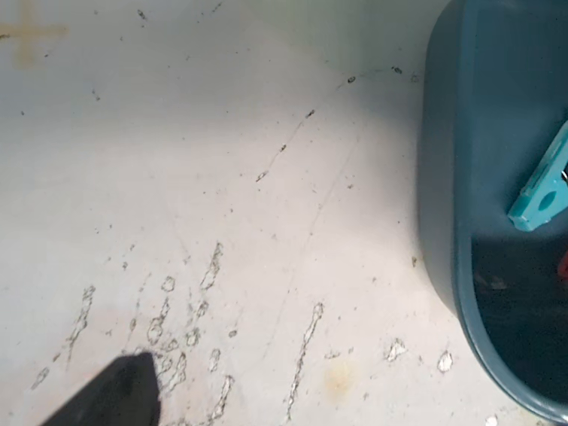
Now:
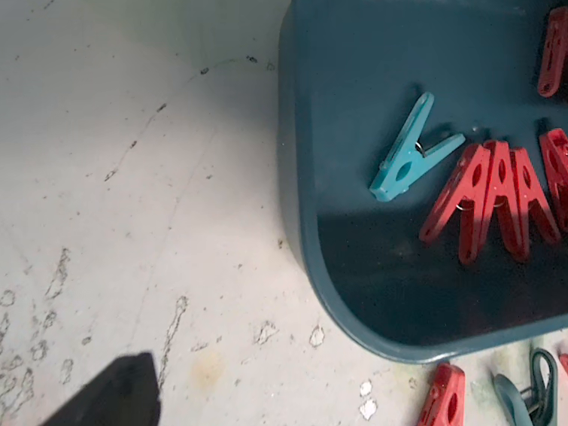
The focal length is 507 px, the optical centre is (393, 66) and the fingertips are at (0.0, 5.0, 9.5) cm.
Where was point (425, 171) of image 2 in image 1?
out of view
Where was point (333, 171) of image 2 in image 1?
[472, 192]
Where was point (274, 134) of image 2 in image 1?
[414, 149]
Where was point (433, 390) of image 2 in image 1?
out of view
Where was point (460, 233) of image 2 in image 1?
out of view
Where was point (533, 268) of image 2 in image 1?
out of view
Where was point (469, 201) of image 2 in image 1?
out of view
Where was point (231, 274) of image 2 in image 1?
[365, 286]
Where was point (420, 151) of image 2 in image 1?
[566, 180]
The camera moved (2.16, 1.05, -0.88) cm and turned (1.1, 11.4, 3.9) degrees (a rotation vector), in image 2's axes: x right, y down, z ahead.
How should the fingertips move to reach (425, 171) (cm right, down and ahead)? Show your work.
Same point in image 1: out of view, so can't triangulate
Depth by eye ≈ 24.9 cm
Right of the camera ≈ 1.6 cm
Down from the camera ≈ 4.8 cm
From the fingertips = (right, down, depth) − fingertips = (1.6, 4.8, 24.9) − (0.0, 5.0, 9.5) = (1.6, -0.2, 15.4) cm
Is that point where the fingertips would close? no
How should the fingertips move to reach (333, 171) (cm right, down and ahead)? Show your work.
Same point in image 1: (472, 192)
Lens distortion: small
With the camera's turn undone = (472, 192) rotated by (-1.1, -11.4, -3.9) degrees = (379, 199)
Parallax in x = 379 − 333 = 46 px
Pixels from centre = 379 − 393 = -14 px
Depth = (focal length × move right − pixels from centre × move ahead) ÷ parallax = (507 × 2.16 − (-14) × (-0.88)) ÷ 46 = (1095.12 − 12.32) ÷ 46 = 1082.8 ÷ 46 = 23.5 cm
Right of the camera ≈ -2.8 cm
Down from the camera ≈ 4.6 cm
From the fingertips = (right, down, depth) − fingertips = (-2.8, 4.6, 23.5) − (0.0, 5.0, 9.5) = (-2.8, -0.4, 14.0) cm
Is that point where the fingertips would close? no
